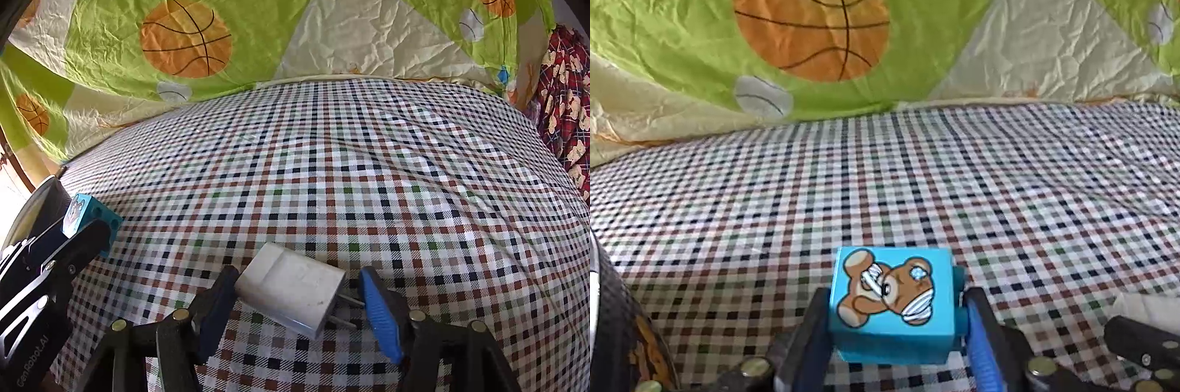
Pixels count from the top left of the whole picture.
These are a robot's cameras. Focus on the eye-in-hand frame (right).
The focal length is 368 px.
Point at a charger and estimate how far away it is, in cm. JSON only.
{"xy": [1167, 309], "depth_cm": 15.2}
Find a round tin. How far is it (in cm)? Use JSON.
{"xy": [603, 274], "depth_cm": 11.8}
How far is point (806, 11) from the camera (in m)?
0.316
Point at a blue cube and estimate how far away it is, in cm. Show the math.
Location: (888, 304)
Edge pixels: (830, 304), (958, 306)
Apparent span = sqrt((958 - 830)^2 + (306 - 304)^2) = 128 px
Real span ≈ 3.9 cm
Depth = focal length * real span / apparent span = 368 * 3.9 / 128 = 11.2 cm
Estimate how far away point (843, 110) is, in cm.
40.6
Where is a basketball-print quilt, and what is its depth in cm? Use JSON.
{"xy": [813, 10], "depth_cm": 31.7}
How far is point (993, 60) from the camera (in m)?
0.397
